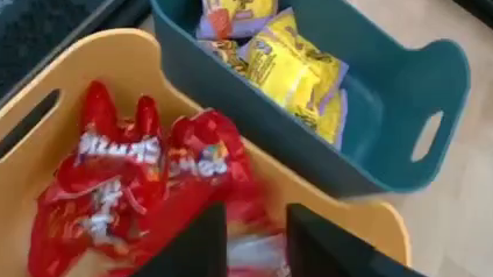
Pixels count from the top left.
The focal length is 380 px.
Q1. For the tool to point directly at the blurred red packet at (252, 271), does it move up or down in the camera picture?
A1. I'd say down.

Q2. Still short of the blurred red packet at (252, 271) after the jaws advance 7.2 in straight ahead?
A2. no

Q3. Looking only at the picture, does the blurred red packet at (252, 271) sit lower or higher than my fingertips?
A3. The blurred red packet at (252, 271) is lower in the picture.

